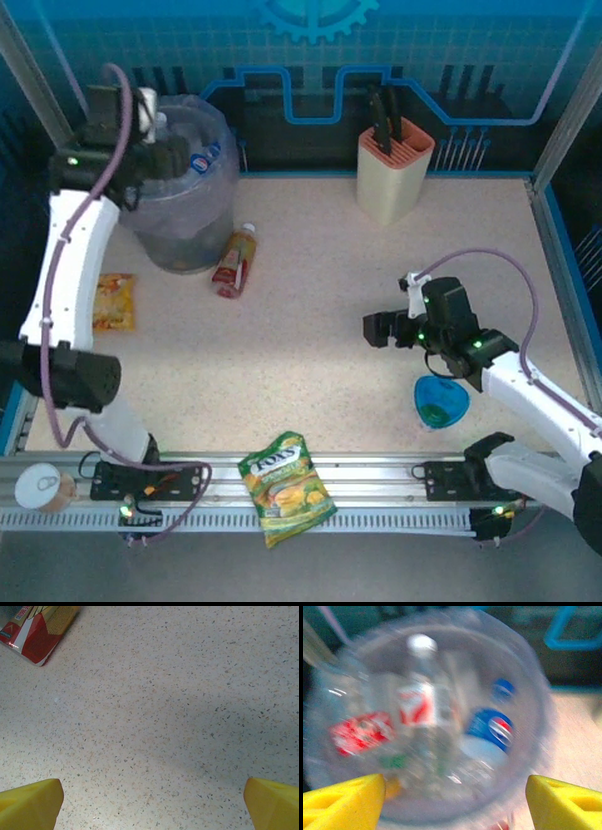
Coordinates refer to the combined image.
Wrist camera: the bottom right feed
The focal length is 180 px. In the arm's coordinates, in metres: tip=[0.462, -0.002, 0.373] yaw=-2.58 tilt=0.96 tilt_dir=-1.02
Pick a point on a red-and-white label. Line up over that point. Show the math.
Red-and-white label: pixel (422, 707)
Spot straight below the gripper: (454, 798)
Offset right in the image ≈ -0.039 m
Offset up in the image ≈ 0.100 m
Image right, in the arm's axes = (cos(yaw), sin(yaw)) = (cos(-2.58), sin(-2.58)) = (-0.846, -0.533)
Image up, in the arm's axes = (-sin(yaw), cos(yaw)) = (0.533, -0.846)
Move = offset right × image right + offset up × image up = -0.039 × (-0.846, -0.533) + 0.100 × (0.533, -0.846) = (0.086, -0.064) m
New position = tip + move = (0.462, -0.002) + (0.086, -0.064) = (0.548, -0.066) m
Length of the move = √(0.086² + (-0.064)²) = 0.107 m
Lined up already (within 0.02 m)? 0.107 ≥ 0.02, so no
